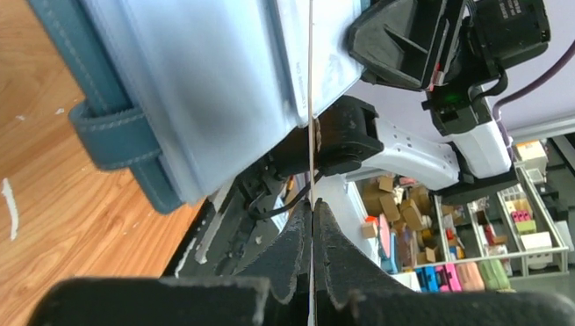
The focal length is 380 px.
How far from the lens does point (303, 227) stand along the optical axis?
0.110 m

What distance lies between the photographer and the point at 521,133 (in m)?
0.724

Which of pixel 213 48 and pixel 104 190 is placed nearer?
pixel 213 48

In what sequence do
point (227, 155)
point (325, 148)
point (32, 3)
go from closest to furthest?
point (32, 3) → point (227, 155) → point (325, 148)

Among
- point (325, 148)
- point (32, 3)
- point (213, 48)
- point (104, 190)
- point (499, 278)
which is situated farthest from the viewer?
point (499, 278)

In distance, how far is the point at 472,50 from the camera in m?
0.324

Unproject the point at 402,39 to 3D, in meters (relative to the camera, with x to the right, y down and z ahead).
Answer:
(0.073, -0.077, 0.234)

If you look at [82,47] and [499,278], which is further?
[499,278]

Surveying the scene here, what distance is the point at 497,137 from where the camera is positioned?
465 millimetres

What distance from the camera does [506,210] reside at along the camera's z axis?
4.297 metres

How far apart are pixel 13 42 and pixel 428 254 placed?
4.717 m

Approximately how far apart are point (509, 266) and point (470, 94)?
14.854 ft

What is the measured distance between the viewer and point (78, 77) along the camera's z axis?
120mm

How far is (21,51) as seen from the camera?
24.5 centimetres

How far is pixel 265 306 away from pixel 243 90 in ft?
0.444

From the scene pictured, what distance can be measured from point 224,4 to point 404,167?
0.409 meters

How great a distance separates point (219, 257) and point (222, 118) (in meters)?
0.250

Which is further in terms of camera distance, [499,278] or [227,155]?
[499,278]

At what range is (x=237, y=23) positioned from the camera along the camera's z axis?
0.490 ft

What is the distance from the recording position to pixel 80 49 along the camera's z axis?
11.6 cm

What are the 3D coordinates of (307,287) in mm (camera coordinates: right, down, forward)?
(4, 24, 72)

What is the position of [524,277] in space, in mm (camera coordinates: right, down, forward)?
(2649, 1277, 4016)

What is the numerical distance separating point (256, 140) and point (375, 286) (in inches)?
4.54
